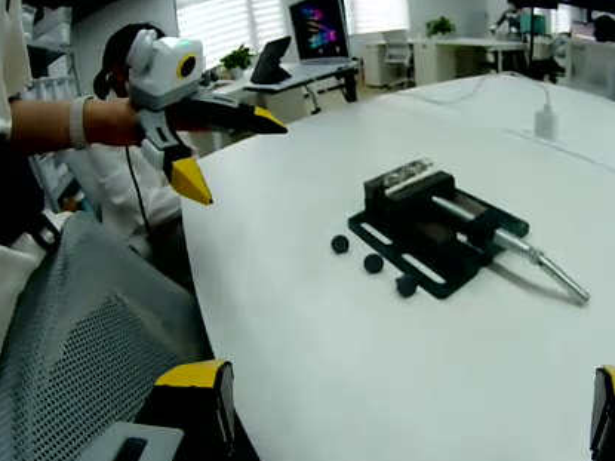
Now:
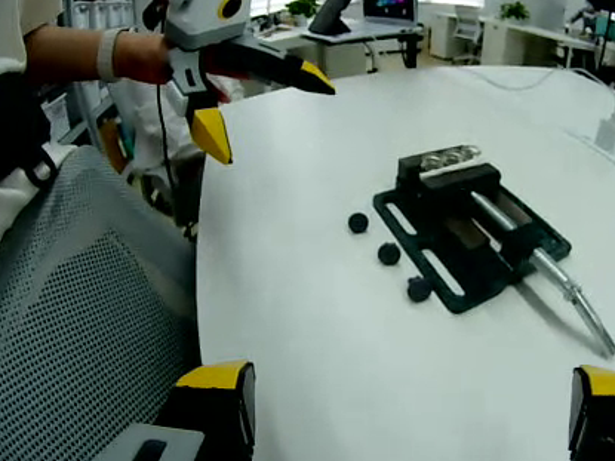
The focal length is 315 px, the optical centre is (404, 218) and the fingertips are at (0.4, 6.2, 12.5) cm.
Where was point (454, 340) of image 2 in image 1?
[443, 323]
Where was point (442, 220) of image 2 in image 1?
[412, 225]
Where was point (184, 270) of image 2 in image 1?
[190, 318]
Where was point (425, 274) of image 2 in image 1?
[408, 273]
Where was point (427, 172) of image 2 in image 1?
[390, 188]
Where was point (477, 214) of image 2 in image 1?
[440, 213]
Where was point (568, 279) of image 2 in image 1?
[530, 247]
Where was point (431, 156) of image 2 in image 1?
[392, 174]
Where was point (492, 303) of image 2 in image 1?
[471, 283]
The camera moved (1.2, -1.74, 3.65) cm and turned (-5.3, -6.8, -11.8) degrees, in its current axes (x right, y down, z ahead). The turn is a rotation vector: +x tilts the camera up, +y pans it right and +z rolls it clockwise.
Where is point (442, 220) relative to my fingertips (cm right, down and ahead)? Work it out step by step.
Match in image 1: (412, 225)
Lens distortion: small
Corrected for the turn = (412, 225) rotated by (5.3, 6.8, 11.8) degrees = (451, 201)
Disparity in y = 201 − 220 = -19 px
Pixels from centre = 201 − 218 = -17 px
Depth = (focal length × move down − pixels from centre × move ahead) ÷ disparity = (315 × (-1.74) − (-17) × 3.65) ÷ (-19) = (-548.1 − (-62.05)) ÷ (-19) = -486.05 ÷ (-19) = 25.6 cm
Right of the camera = (x − centre x) × depth ÷ focal length = (442 − 404) × 25.6 ÷ 315 = 3.1 cm
Down from the camera = (y − centre y) × depth ÷ focal length = (220 − 218) × 25.6 ÷ 315 = 0.2 cm
From the fingertips = (right, down, depth) − fingertips = (3.1, 0.2, 25.6) − (0.4, 6.2, 12.5) = (2.7, -6.0, 13.1) cm
Between the fingers? no
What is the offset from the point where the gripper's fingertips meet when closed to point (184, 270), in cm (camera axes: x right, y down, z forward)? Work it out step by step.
Match in image 1: (190, 318)
Lens distortion: too large to triangulate
Depth by eye ≈ 24.7 cm
Right of the camera ≈ -21.2 cm
Down from the camera ≈ 5.0 cm
From the fingertips = (right, down, depth) − fingertips = (-21.2, 5.0, 24.7) − (0.4, 6.2, 12.5) = (-21.6, -1.2, 12.2) cm
Between the fingers? no
